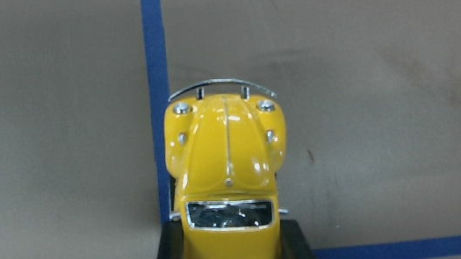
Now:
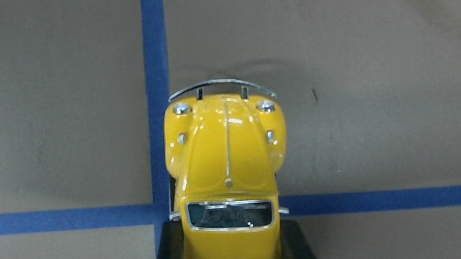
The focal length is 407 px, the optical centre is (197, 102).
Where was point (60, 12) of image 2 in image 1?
[76, 90]
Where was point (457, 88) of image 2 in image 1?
[444, 144]
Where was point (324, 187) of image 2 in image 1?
[324, 242]
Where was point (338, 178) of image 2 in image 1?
[337, 233]
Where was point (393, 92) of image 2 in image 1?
[384, 150]
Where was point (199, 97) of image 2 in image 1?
moved
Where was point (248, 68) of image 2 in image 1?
hidden
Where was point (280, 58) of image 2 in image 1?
hidden
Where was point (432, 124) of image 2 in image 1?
[423, 178]
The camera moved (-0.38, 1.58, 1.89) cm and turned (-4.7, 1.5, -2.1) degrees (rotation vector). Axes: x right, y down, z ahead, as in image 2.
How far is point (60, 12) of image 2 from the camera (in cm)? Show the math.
In image 1: (76, 90)
Lens distortion: small
Corrected for the turn = (76, 90) rotated by (4.7, -1.5, 2.1) degrees = (65, 51)
Disparity in y = 51 - 12 = 39 px
Pixels from centre = 51 - 102 = -51 px
Depth = (focal length × move down - pixels from centre × move ahead) / disparity = (407 × 1.58 - (-51) × 1.89) / 39 = (643.06 - (-96.39)) / 39 = 739.45 / 39 = 19.0 cm
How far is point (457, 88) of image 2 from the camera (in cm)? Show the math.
In image 1: (444, 144)
Lens distortion: small
Corrected for the turn = (444, 144) rotated by (4.7, -1.5, 2.1) degrees = (427, 119)
Disparity in y = 119 - 88 = 31 px
Pixels from centre = 119 - 102 = 17 px
Depth = (focal length × move down - pixels from centre × move ahead) / disparity = (407 × 1.58 - 17 × 1.89) / 31 = (643.06 - 32.13) / 31 = 610.93 / 31 = 19.7 cm
